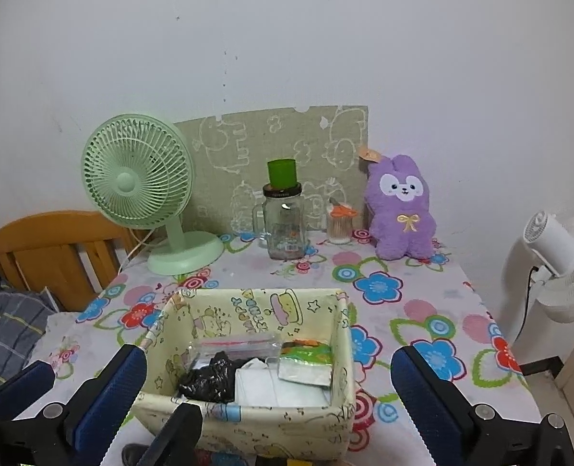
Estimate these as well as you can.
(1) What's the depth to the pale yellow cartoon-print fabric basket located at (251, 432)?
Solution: Close to 190 mm.
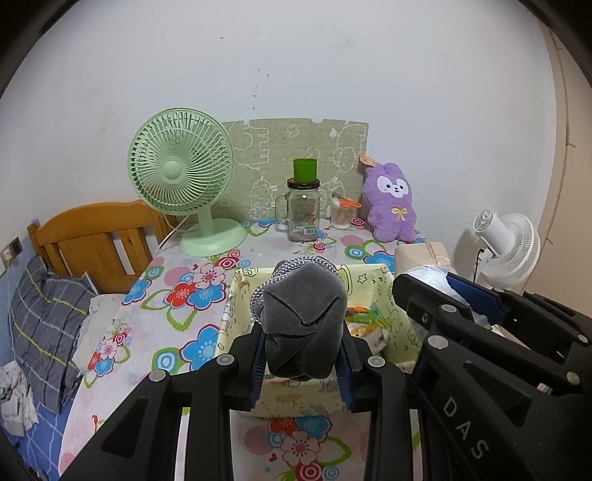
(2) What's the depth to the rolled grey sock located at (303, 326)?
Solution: Close to 77 mm.
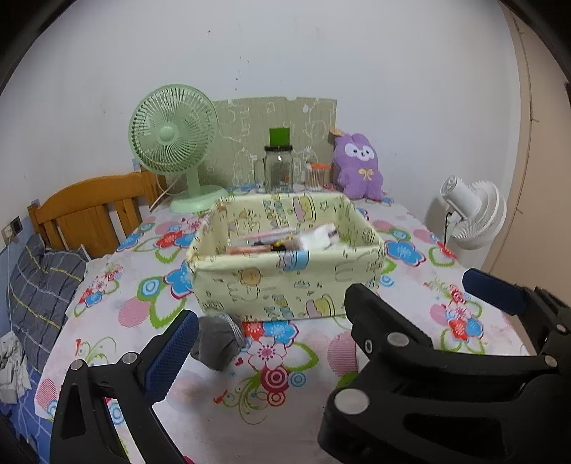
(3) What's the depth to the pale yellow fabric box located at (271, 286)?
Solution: Close to 205 mm.
